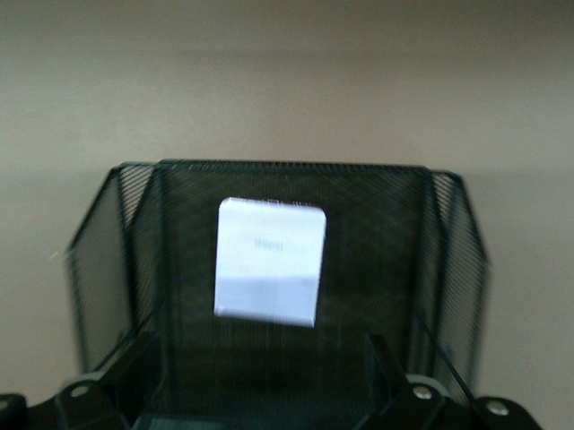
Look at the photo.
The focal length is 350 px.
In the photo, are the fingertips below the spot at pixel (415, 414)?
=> no
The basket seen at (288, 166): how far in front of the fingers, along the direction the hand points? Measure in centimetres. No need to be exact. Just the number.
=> 16
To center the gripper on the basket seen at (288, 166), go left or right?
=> right
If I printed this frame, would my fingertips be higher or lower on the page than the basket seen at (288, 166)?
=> lower
